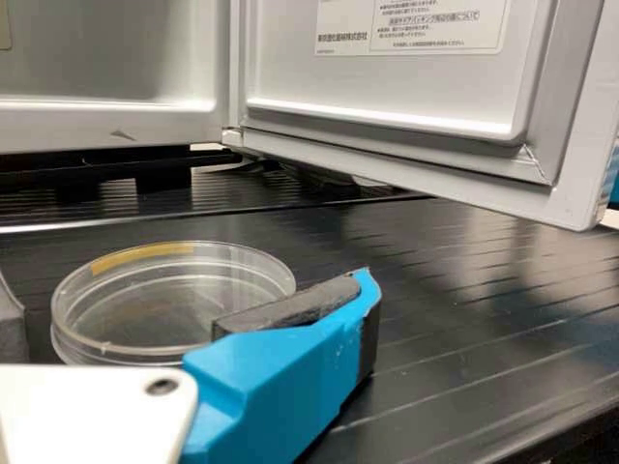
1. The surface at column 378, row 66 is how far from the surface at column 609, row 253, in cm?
20.9 centimetres
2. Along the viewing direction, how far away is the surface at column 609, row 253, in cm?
30.7 centimetres
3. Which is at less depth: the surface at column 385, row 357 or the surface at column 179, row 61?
The surface at column 385, row 357
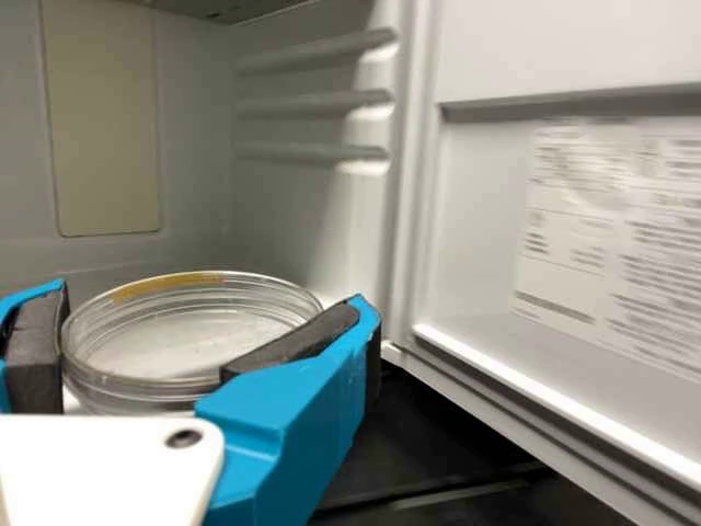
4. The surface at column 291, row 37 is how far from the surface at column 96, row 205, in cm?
28.7 centimetres
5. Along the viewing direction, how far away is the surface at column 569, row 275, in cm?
29.0 centimetres
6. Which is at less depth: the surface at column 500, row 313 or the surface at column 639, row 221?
The surface at column 639, row 221
